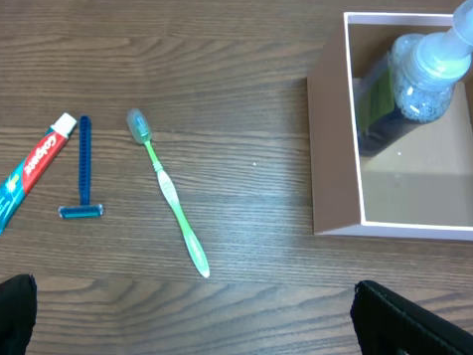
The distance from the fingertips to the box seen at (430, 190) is 353 millimetres.
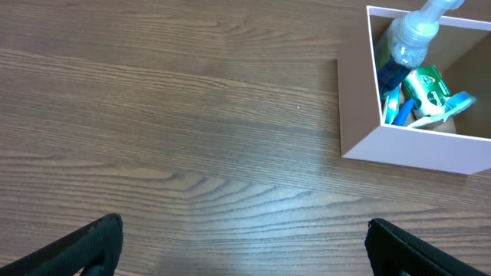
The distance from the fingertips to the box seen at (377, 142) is 250 millimetres.
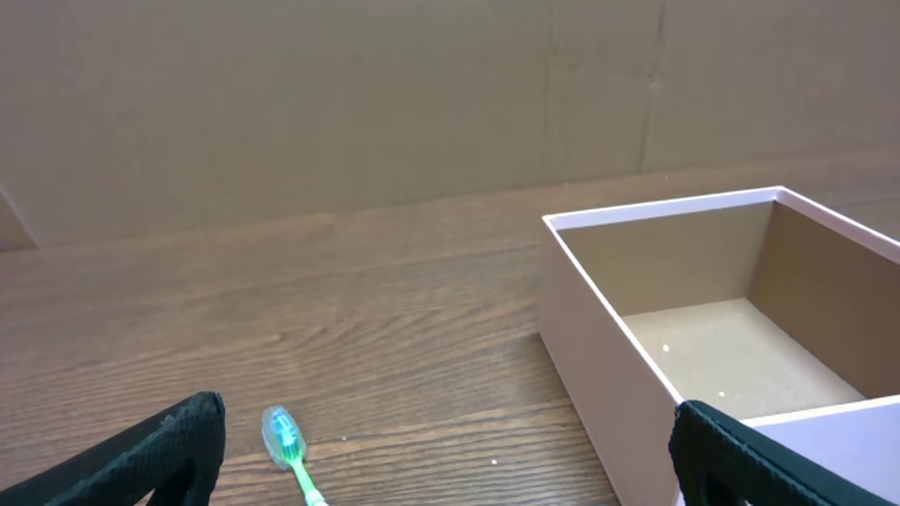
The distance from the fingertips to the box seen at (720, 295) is 366 millimetres.
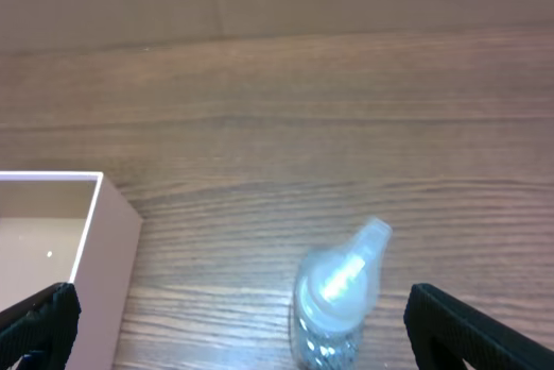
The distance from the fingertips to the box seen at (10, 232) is 402 millimetres.
